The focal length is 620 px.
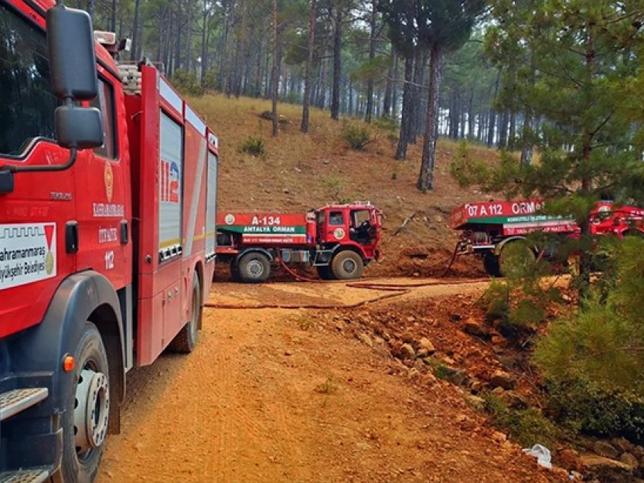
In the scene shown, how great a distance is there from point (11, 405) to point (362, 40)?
120 ft

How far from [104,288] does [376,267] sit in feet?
54.2

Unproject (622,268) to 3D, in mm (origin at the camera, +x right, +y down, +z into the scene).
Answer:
(2150, 194, 4575)

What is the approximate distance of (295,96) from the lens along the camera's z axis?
48.4 m

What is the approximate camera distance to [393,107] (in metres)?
48.4

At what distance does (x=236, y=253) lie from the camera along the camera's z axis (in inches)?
635

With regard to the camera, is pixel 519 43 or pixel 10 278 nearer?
pixel 10 278

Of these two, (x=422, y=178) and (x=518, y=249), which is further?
(x=422, y=178)

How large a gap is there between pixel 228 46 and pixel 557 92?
1570 inches

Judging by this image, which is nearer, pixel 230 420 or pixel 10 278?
pixel 10 278

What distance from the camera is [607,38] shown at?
5.66 metres

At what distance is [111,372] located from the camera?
3.83 meters

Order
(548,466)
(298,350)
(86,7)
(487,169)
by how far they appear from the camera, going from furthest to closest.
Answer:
(86,7), (487,169), (298,350), (548,466)

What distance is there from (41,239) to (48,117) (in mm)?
631

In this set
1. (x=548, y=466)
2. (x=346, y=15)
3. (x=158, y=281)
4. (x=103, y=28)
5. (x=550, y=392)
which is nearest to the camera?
(x=158, y=281)

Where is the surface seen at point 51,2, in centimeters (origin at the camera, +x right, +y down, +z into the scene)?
(-144, -127, 322)

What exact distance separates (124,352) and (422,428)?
2.93 metres

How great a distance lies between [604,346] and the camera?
471 centimetres

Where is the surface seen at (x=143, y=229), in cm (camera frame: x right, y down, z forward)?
(-131, -9, 450)

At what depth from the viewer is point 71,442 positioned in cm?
297

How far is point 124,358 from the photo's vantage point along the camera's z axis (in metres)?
4.00

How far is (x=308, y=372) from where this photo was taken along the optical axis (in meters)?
6.85

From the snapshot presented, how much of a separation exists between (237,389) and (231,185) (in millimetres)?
18045
